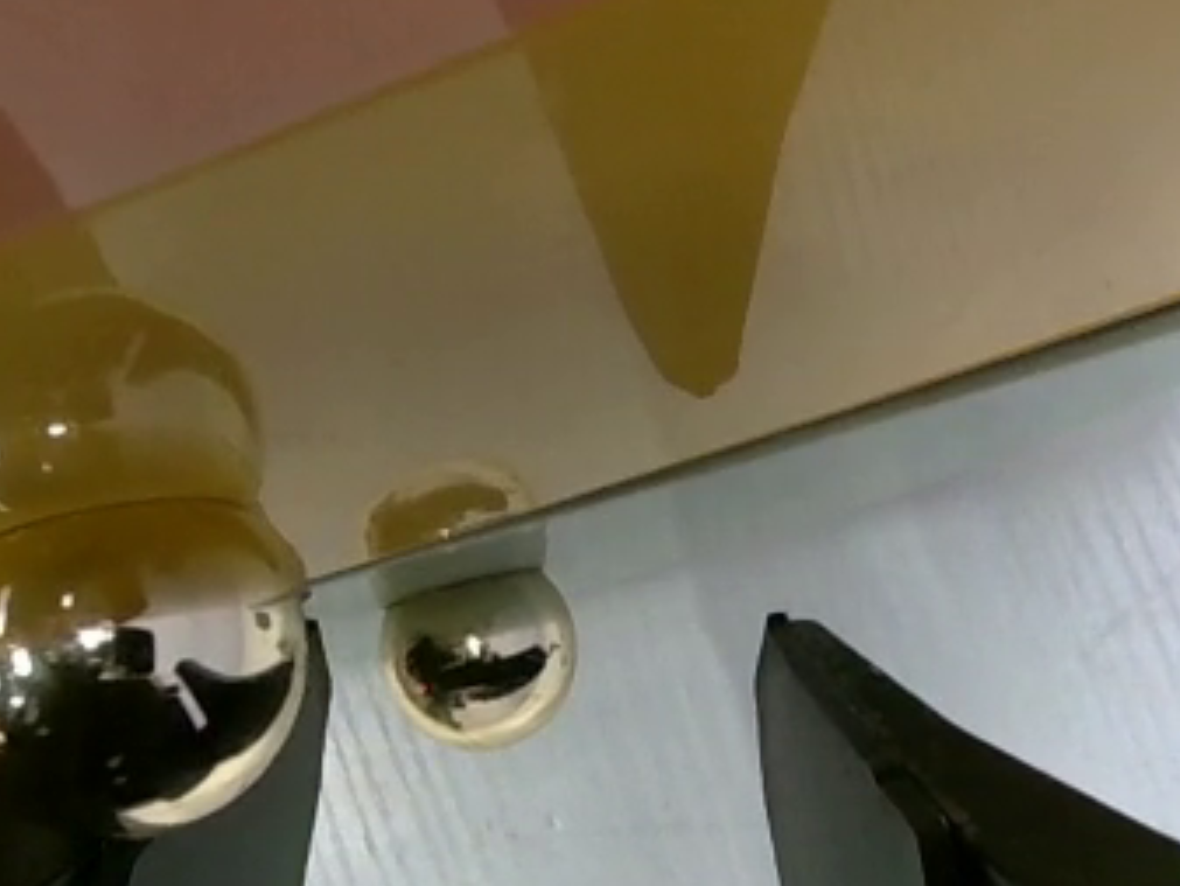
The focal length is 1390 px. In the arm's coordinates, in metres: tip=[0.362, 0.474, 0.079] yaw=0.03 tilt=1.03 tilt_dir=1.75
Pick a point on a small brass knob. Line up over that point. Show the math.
Small brass knob: at (481, 649)
Going straight down, the gripper lands at: (650, 652)
Error right in the picture: about -0.009 m
Error up in the picture: about 0.000 m
Picture right, in the arm's axes = (cos(yaw), sin(yaw)) = (cos(0.03), sin(0.03)) = (1.000, 0.030)
Picture up, in the arm's axes = (-sin(yaw), cos(yaw)) = (-0.030, 1.000)
Move = error right * picture right + error up * picture up = -0.009 * (1.000, 0.030) + 0.000 * (-0.030, 1.000) = (-0.009, 0.000) m
Goal = tip + move = (0.362, 0.474) + (-0.009, 0.000) = (0.353, 0.474) m
Distance to move = sqrt((-0.009)^2 + 0.000^2) = 0.009 m
Lined up before moving (within 0.02 m)? 0.009 < 0.02, so yes
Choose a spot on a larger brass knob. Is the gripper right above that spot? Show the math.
Larger brass knob: at (117, 663)
Going straight down, the gripper lands at: (650, 652)
Error right in the picture: about -0.007 m
Error up in the picture: about -0.002 m
Picture right, in the arm's axes = (cos(yaw), sin(yaw)) = (cos(0.03), sin(0.03)) = (1.000, 0.030)
Picture up, in the arm's axes = (-sin(yaw), cos(yaw)) = (-0.030, 1.000)
Move = error right * picture right + error up * picture up = -0.007 * (1.000, 0.030) + (-0.002) * (-0.030, 1.000) = (-0.007, -0.002) m
Goal = tip + move = (0.362, 0.474) + (-0.007, -0.002) = (0.355, 0.472) m
Distance to move = sqrt((-0.007)^2 + (-0.002)^2) = 0.007 m
Lined up (within 0.02 m)? 0.007 < 0.02, so yes
